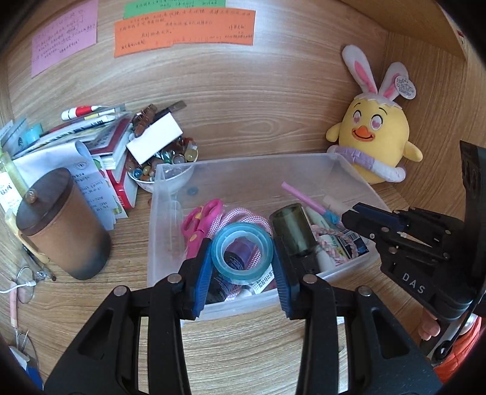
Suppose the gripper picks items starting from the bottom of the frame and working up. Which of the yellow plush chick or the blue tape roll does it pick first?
the blue tape roll
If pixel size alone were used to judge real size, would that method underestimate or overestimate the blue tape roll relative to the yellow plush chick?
overestimate
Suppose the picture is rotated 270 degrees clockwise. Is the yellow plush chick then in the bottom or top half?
top
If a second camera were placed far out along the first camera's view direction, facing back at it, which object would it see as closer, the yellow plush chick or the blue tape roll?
the yellow plush chick
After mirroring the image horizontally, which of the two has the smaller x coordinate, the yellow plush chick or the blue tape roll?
the yellow plush chick
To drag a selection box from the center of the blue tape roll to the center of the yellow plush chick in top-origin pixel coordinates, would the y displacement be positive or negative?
negative
